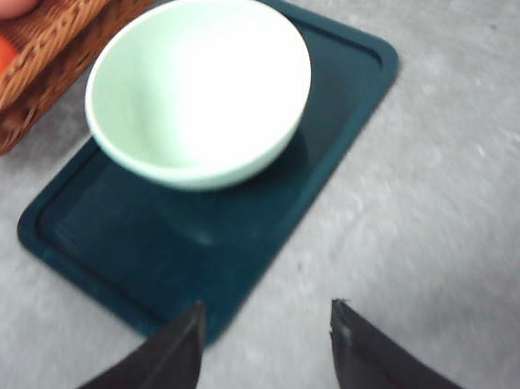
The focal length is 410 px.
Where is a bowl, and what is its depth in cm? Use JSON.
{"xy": [198, 88], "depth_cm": 29.3}
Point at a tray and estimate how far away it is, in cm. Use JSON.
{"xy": [151, 249], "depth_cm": 27.0}
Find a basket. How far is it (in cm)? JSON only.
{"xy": [60, 36], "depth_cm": 27.5}
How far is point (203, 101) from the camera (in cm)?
29.5
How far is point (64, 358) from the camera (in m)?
0.251
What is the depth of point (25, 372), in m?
0.250
